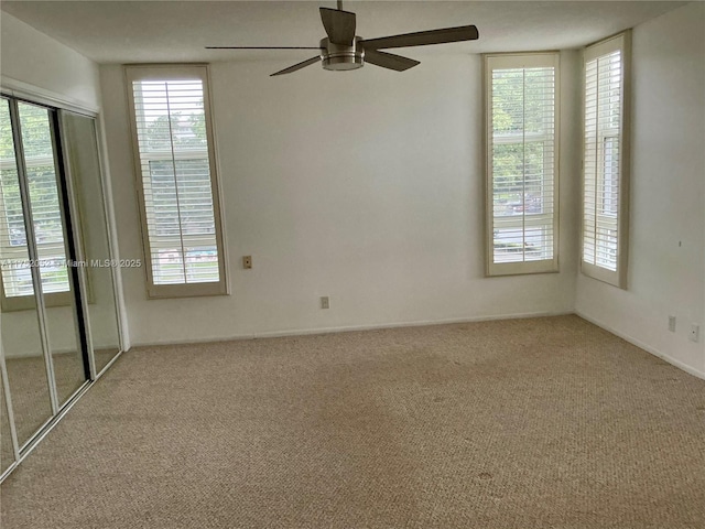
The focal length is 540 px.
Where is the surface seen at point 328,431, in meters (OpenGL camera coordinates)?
(-0.14, -0.96, -3.14)

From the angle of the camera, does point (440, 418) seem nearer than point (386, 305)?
Yes

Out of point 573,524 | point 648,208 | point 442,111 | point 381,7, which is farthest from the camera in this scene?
point 442,111

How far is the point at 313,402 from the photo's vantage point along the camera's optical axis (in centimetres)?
354

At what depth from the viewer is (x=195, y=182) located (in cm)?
467

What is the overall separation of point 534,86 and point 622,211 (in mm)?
1386

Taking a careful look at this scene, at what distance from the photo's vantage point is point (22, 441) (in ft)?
10.0

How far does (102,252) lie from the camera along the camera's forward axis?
4418 millimetres

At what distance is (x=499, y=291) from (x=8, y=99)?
412 cm

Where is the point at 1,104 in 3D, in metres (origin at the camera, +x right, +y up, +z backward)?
(-1.90, 0.87, -2.94)

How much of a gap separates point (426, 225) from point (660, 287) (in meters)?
1.94

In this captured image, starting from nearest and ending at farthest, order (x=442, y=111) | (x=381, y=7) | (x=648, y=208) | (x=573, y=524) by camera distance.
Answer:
(x=573, y=524), (x=381, y=7), (x=648, y=208), (x=442, y=111)

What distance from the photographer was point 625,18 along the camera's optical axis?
12.3 ft

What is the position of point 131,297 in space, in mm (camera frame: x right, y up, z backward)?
(-1951, -287, -4797)

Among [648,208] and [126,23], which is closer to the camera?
[126,23]

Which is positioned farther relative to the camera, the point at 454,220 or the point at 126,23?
the point at 454,220

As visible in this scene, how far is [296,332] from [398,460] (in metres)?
2.37

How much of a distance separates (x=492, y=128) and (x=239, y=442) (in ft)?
11.2

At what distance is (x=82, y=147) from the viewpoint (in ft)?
13.4

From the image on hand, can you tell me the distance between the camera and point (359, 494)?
2.51m

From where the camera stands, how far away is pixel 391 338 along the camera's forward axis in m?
4.77

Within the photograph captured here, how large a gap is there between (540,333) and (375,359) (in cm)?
153

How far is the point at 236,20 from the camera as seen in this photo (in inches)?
131
